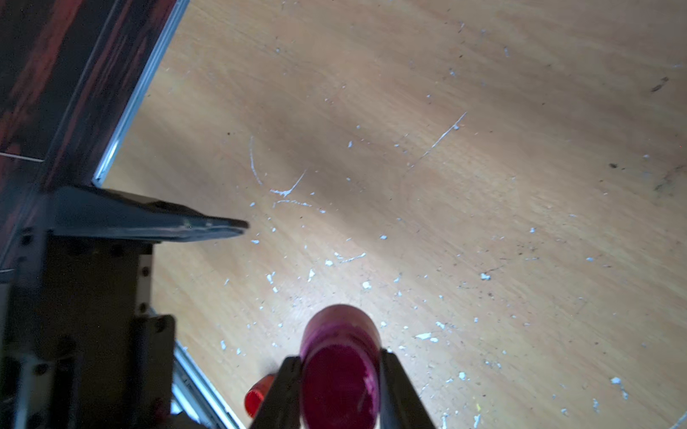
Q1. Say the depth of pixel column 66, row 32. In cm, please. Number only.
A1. 42.0

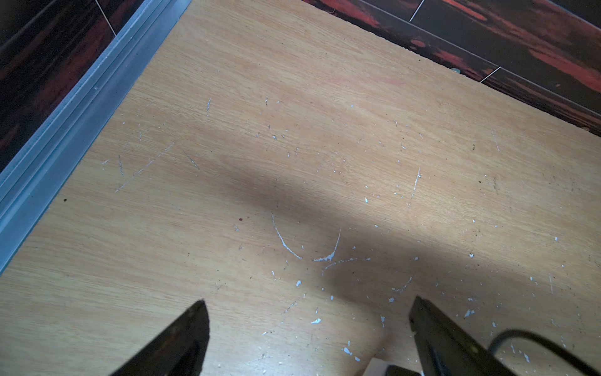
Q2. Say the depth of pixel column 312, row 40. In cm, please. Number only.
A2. 38.9

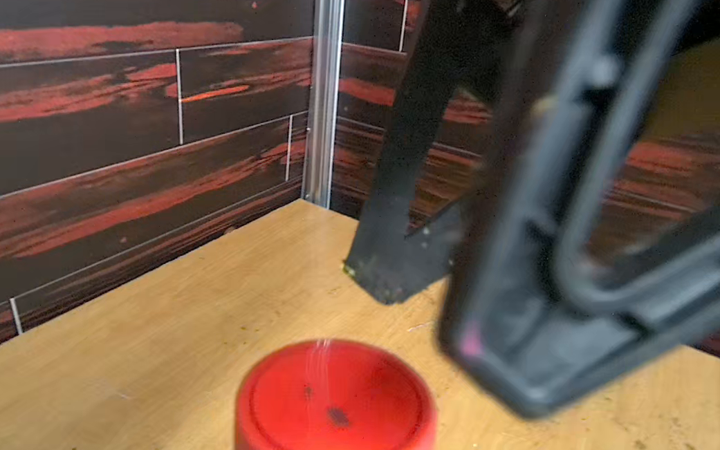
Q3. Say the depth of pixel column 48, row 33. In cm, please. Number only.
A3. 40.6

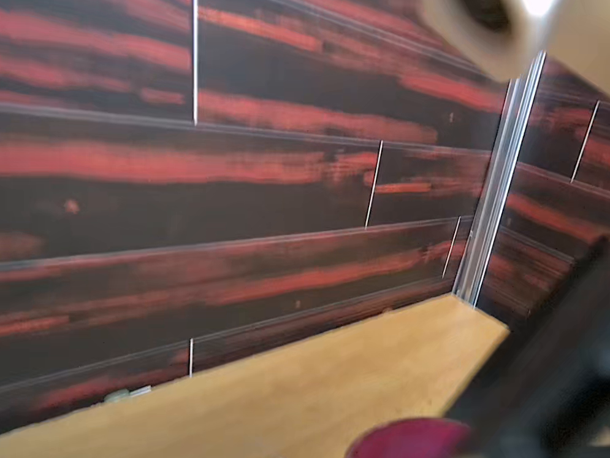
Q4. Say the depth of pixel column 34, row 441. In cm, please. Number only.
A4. 40.7

